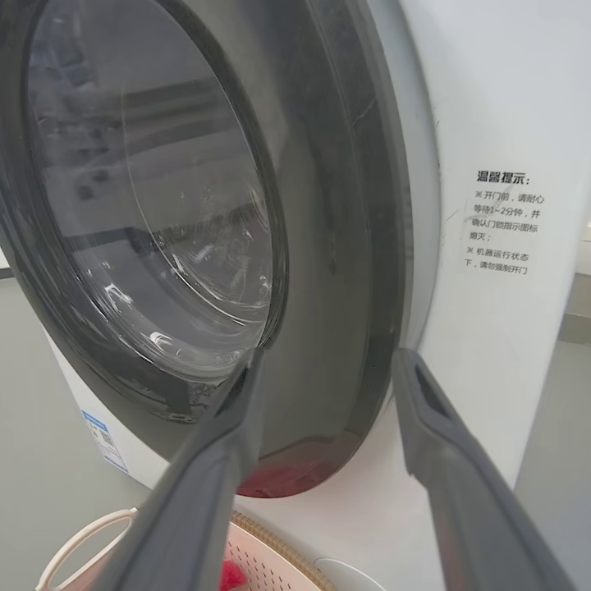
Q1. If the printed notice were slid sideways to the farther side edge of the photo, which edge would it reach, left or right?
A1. left

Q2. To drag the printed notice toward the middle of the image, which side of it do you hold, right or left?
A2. left

